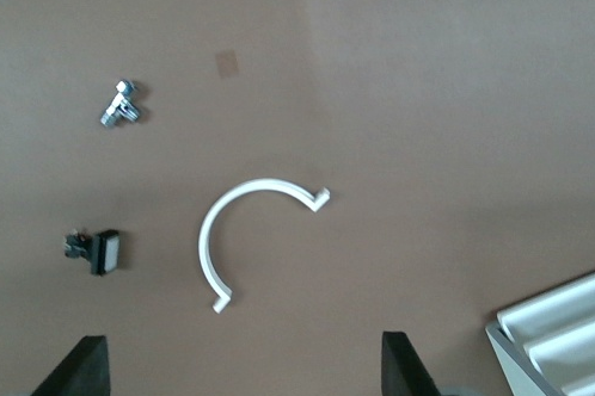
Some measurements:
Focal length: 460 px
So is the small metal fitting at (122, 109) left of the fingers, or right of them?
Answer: Left.
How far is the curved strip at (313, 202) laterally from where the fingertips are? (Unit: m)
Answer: 0.053 meters to the right.
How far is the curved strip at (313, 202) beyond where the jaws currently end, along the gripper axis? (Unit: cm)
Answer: 37.9 centimeters.
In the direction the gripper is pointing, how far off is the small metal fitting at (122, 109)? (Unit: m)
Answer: 0.381 meters.
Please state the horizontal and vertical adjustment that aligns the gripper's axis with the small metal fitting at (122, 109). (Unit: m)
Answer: 0.169 meters to the left; 0.098 meters up.
